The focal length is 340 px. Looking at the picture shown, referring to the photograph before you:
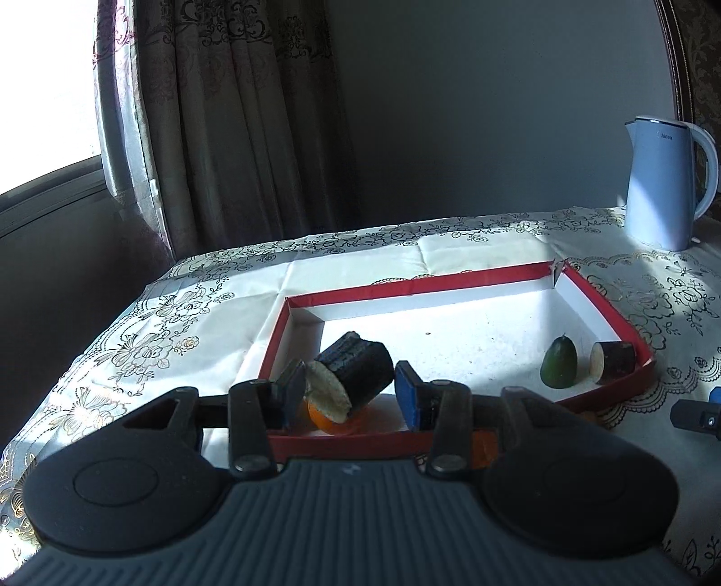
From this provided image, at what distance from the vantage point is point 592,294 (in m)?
0.28

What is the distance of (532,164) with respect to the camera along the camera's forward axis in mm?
1096

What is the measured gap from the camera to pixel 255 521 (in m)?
0.04

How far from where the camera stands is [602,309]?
0.26 metres

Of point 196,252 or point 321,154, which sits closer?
point 196,252

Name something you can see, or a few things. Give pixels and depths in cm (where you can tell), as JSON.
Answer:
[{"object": "green pointed fruit", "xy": [559, 368], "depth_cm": 21.8}, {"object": "dark sugarcane-like stub", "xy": [356, 377], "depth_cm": 14.6}, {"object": "red box", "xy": [406, 286], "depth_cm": 35.3}, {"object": "orange", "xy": [324, 423]}]

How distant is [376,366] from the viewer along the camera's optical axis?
0.496ft

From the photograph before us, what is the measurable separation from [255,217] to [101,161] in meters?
0.45

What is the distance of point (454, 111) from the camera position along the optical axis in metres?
1.10

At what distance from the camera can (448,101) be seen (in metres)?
1.09

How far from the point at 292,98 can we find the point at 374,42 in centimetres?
42.2

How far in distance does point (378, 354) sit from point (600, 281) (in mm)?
369

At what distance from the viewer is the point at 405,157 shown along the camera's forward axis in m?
1.23

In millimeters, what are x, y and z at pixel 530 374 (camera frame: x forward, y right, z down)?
(245, 149, 74)

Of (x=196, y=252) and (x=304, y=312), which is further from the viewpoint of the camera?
(x=196, y=252)

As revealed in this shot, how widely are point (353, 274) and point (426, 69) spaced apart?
1.03 m

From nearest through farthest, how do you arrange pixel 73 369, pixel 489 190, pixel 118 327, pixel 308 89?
pixel 73 369
pixel 118 327
pixel 308 89
pixel 489 190

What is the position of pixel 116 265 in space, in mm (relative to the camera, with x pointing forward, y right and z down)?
(686, -584, -51)
